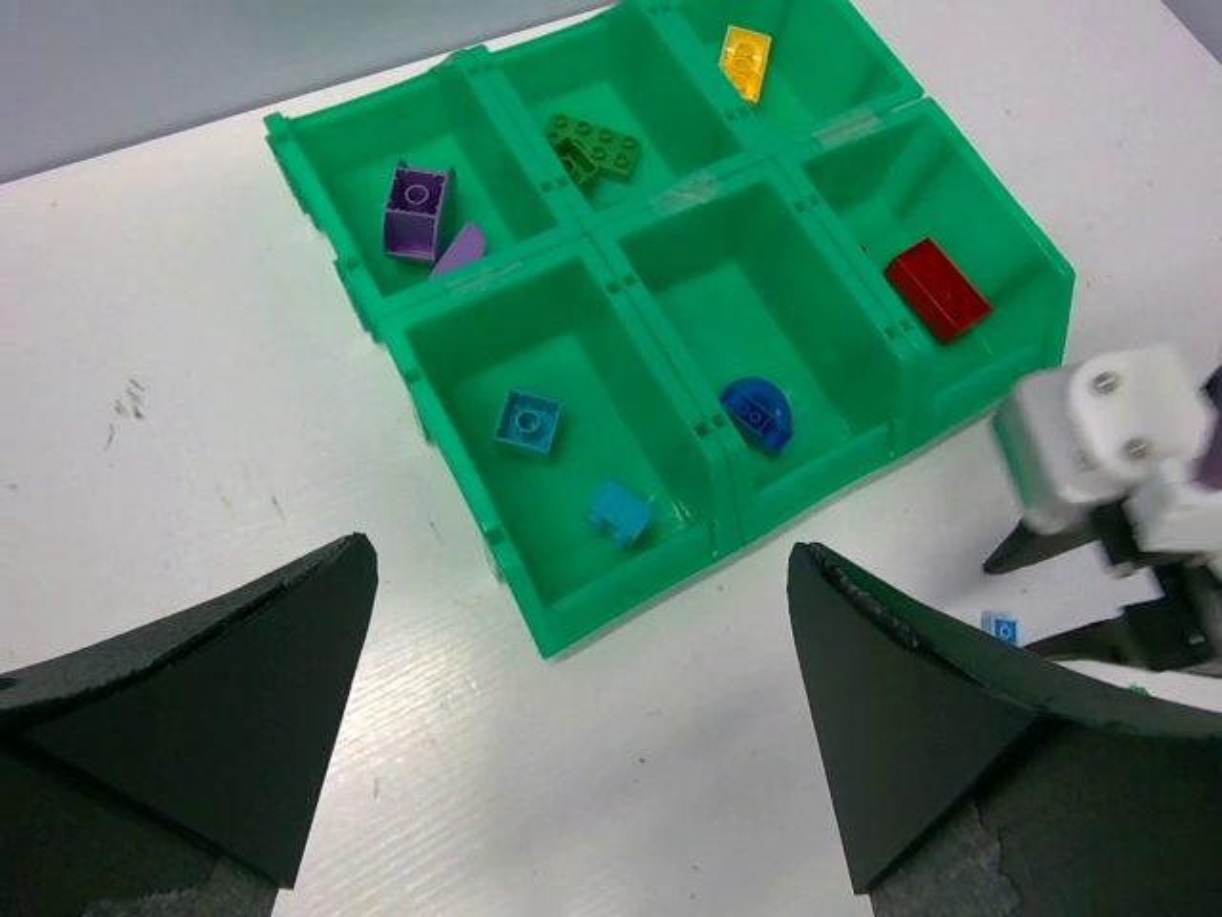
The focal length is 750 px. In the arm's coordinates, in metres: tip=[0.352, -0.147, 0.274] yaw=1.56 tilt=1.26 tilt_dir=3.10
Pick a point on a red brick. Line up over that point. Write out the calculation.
Red brick: pixel (936, 287)
Spot straight below the gripper: (548, 679)
Gap right in the picture ≈ 0.237 m
Gap up in the picture ≈ 0.245 m
Picture right, in the arm's axes = (cos(yaw), sin(yaw)) = (cos(1.56), sin(1.56)) = (0.011, 1.000)
Picture up, in the arm's axes = (-sin(yaw), cos(yaw)) = (-1.000, 0.011)
Move = gap right * picture right + gap up * picture up = 0.237 * (0.011, 1.000) + 0.245 * (-1.000, 0.011) = (-0.242, 0.240) m
Goal = tip + move = (0.352, -0.147) + (-0.242, 0.240) = (0.110, 0.093) m
Length of the move = sqrt((-0.242)^2 + 0.240^2) = 0.341 m
Lined up before moving (within 0.02 m)? 0.341 >= 0.02, so no
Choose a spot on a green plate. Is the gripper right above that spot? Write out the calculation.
Green plate: pixel (594, 146)
Spot straight below the gripper: (548, 679)
Gap right in the picture ≈ 0.015 m
Gap up in the picture ≈ 0.339 m
Picture right, in the arm's axes = (cos(yaw), sin(yaw)) = (cos(1.56), sin(1.56)) = (0.011, 1.000)
Picture up, in the arm's axes = (-sin(yaw), cos(yaw)) = (-1.000, 0.011)
Move = gap right * picture right + gap up * picture up = 0.015 * (0.011, 1.000) + 0.339 * (-1.000, 0.011) = (-0.339, 0.019) m
Goal = tip + move = (0.352, -0.147) + (-0.339, 0.019) = (0.013, -0.128) m
Length of the move = sqrt((-0.339)^2 + 0.019^2) = 0.340 m
Lined up (within 0.02 m)? 0.340 >= 0.02, so no
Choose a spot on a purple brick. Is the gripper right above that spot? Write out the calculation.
Purple brick: pixel (415, 209)
Spot straight below the gripper: (548, 679)
Gap right in the picture ≈ -0.091 m
Gap up in the picture ≈ 0.259 m
Picture right, in the arm's axes = (cos(yaw), sin(yaw)) = (cos(1.56), sin(1.56)) = (0.011, 1.000)
Picture up, in the arm's axes = (-sin(yaw), cos(yaw)) = (-1.000, 0.011)
Move = gap right * picture right + gap up * picture up = -0.091 * (0.011, 1.000) + 0.259 * (-1.000, 0.011) = (-0.260, -0.088) m
Goal = tip + move = (0.352, -0.147) + (-0.260, -0.088) = (0.092, -0.235) m
Length of the move = sqrt((-0.260)^2 + (-0.088)^2) = 0.274 m
Lined up (within 0.02 m)? 0.274 >= 0.02, so no
